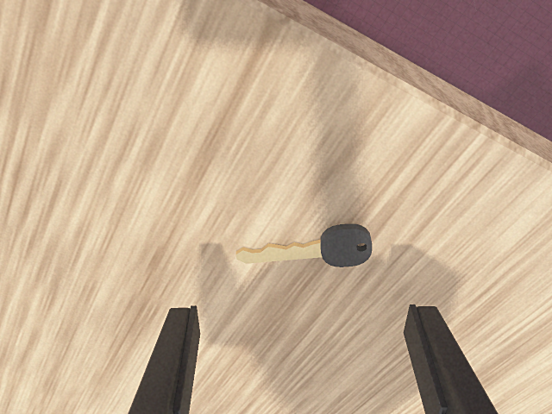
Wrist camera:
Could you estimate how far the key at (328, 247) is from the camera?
Roughly 18.0 centimeters from the viewpoint.
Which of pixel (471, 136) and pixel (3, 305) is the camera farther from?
Pixel (3, 305) is more distant.
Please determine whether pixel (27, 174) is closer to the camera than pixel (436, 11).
yes
